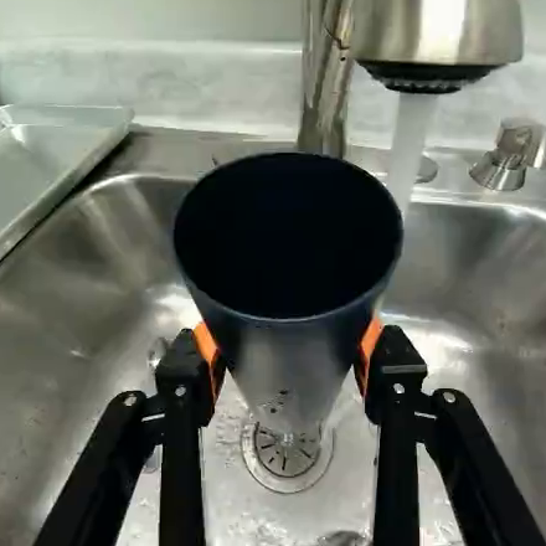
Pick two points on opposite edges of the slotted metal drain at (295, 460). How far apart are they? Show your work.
True span ≈ 10.0 cm
Opposite edges: (243, 454), (327, 464)
Span in the image = √((327 − 243)² + (464 − 454)²) = 85 px
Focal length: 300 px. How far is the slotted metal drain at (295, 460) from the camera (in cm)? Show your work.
Depth = focal length × true span ÷ span in the image = 300 × 10.0 ÷ 85 = 35.3 cm
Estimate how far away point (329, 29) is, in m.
0.200
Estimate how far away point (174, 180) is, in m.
0.343
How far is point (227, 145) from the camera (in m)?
0.376
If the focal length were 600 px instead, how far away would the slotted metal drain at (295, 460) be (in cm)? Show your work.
Depth = focal length × true span ÷ span in the image = 600 × 10.0 ÷ 85 = 70.6 cm
